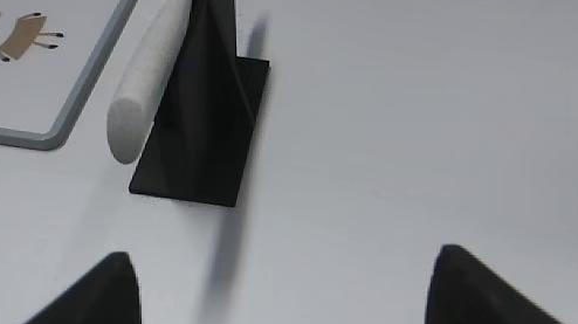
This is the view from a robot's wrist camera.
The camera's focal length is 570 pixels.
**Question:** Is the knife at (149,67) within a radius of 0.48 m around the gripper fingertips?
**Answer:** yep

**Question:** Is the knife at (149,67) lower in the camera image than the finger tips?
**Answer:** nope

